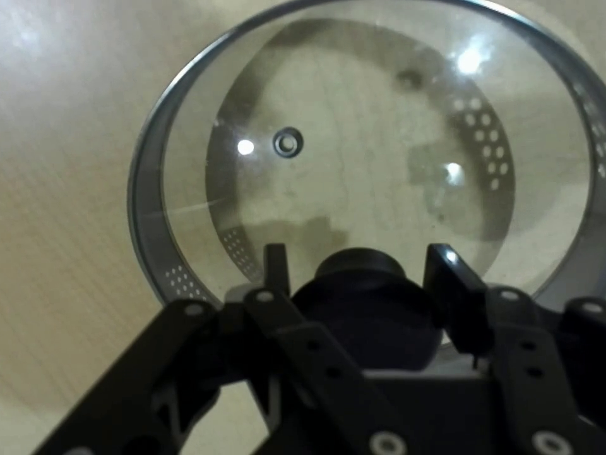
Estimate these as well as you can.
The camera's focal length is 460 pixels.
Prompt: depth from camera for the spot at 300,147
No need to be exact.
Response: That's 22 centimeters.

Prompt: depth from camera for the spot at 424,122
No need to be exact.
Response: That's 21 centimeters.

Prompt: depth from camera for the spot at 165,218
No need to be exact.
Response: That's 23 centimeters.

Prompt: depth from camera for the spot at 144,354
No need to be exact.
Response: That's 10 centimeters.

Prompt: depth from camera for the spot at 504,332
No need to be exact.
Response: That's 10 centimeters.

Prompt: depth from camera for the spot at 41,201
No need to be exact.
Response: That's 27 centimeters.

